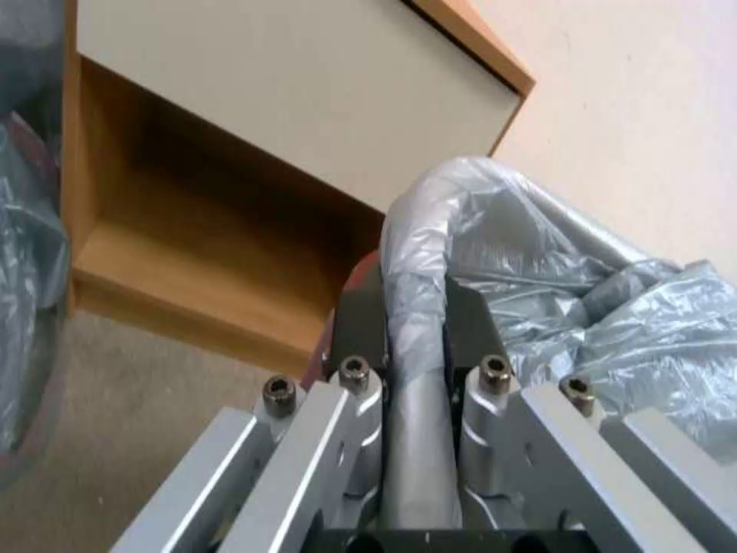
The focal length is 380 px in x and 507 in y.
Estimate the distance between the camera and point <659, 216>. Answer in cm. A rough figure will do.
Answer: about 93 centimetres
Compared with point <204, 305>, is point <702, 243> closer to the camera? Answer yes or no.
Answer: no
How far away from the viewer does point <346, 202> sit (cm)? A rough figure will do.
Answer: about 75 centimetres
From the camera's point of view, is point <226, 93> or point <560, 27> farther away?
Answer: point <560, 27>
